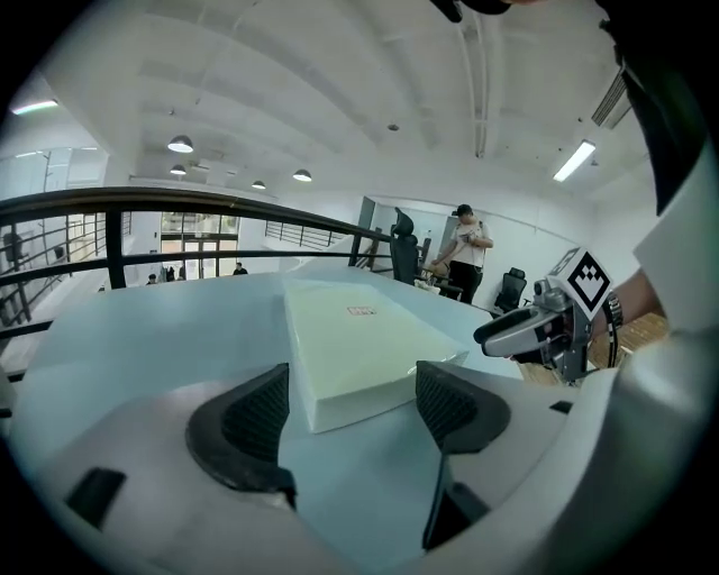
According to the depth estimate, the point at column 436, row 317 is 0.5m from the camera.
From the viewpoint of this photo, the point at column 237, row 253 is 0.7m away.
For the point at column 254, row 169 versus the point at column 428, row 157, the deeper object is the point at column 254, row 169.
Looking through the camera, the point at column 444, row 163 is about 3.4m away.
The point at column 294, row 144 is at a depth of 4.1m.
